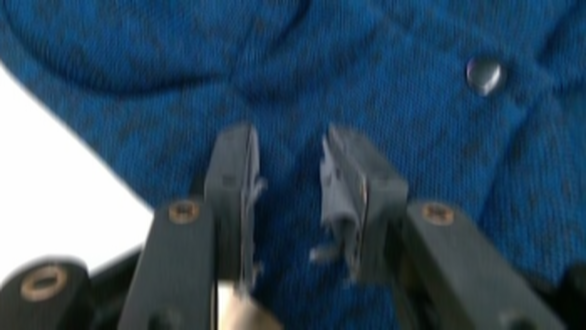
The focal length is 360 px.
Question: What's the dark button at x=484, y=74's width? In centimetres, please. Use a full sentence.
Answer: A grasp on the dark button at x=484, y=74 requires a jaw opening of about 1.1 cm.

